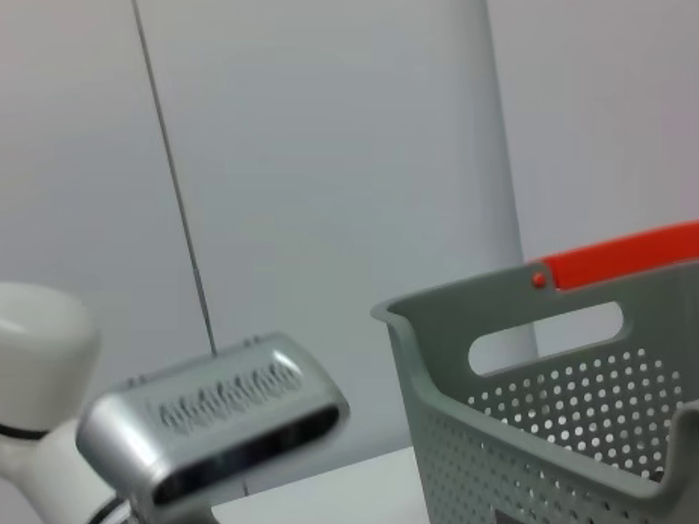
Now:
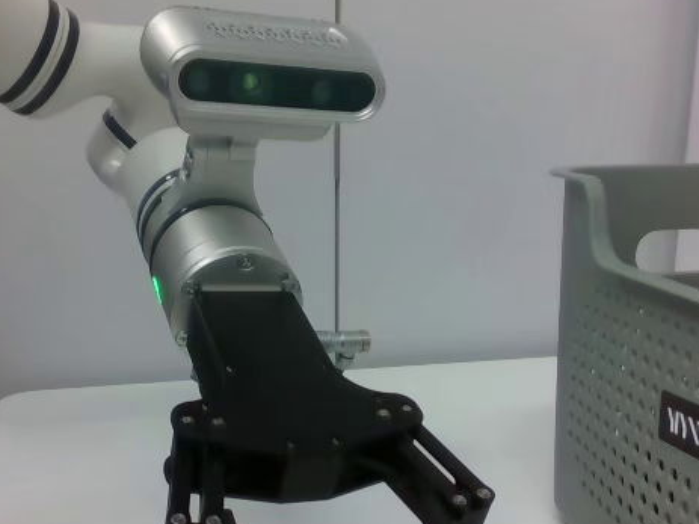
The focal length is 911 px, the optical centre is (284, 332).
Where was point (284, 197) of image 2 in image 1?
[158, 343]
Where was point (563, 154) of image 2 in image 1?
[409, 251]
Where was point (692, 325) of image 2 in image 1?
[500, 452]
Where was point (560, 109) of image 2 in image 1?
[396, 212]
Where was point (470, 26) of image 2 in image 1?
[296, 156]
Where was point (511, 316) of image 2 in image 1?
[396, 406]
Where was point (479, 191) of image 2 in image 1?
[339, 299]
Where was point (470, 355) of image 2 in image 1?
[367, 451]
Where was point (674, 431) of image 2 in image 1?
out of view
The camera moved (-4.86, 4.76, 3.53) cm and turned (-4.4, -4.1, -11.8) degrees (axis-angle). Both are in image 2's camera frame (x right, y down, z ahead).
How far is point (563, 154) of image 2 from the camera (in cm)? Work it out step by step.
Match in image 1: (409, 251)
Lens distortion: small
Without the rotation = (409, 251) rotated by (4.4, 4.1, 11.8) degrees = (499, 214)
Shift in x = 499 − 563 = -64 px
Pixels from centre = 499 − 284 = 215 px
Depth = (focal length × move right − pixels from centre × move ahead) / shift = (911 × (-4.86) − 215 × 3.53) / (-64) = (-4427.46 − 758.95) / (-64) = -5186.41 / (-64) = 81.0 cm
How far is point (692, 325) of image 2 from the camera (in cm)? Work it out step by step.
Match in image 1: (500, 452)
Lens distortion: small
Without the rotation = (500, 452) rotated by (4.4, 4.1, 11.8) degrees = (545, 432)
Shift in x = 545 − 692 = -147 px
Pixels from centre = 545 − 284 = 261 px
Depth = (focal length × move right − pixels from centre × move ahead) / shift = (911 × (-4.86) − 261 × 3.53) / (-147) = (-4427.46 − 921.33) / (-147) = -5348.79 / (-147) = 36.4 cm
